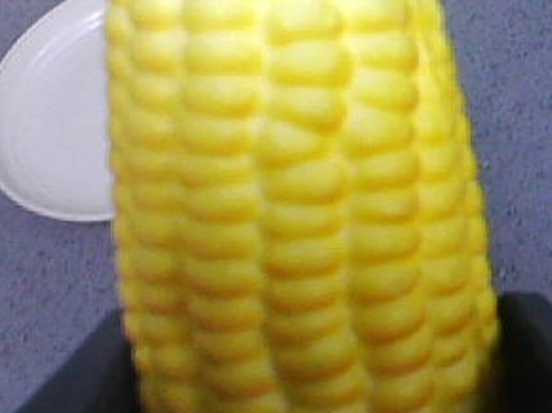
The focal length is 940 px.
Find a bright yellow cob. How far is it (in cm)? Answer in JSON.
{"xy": [301, 233], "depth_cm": 9.0}
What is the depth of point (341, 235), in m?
0.091
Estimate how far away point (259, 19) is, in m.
0.089
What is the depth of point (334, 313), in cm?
9.2
